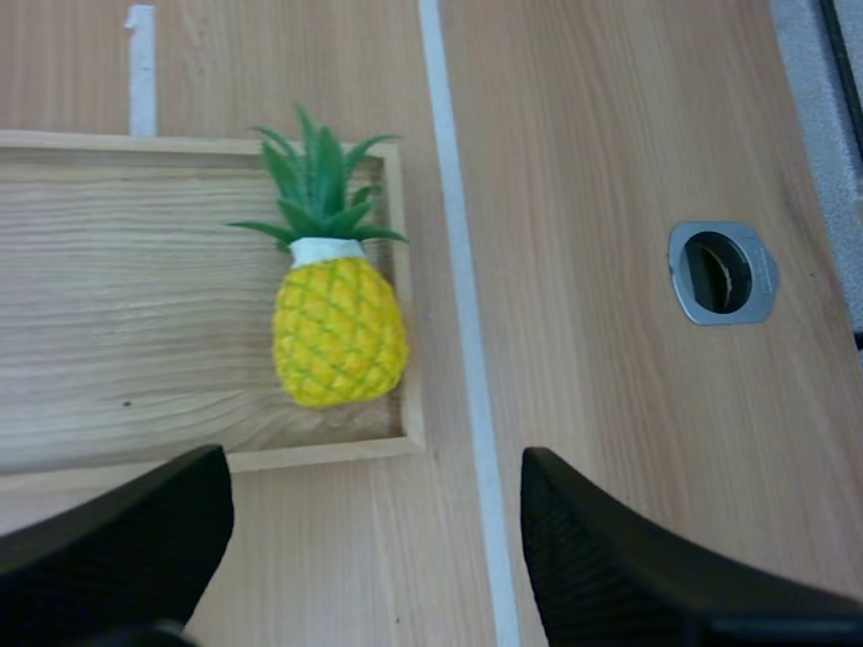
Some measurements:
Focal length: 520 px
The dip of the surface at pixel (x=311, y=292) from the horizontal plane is 29 deg.
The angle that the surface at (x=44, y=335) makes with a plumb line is 90 deg.
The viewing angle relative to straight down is 18 deg.
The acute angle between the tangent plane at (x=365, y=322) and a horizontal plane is 14 deg.
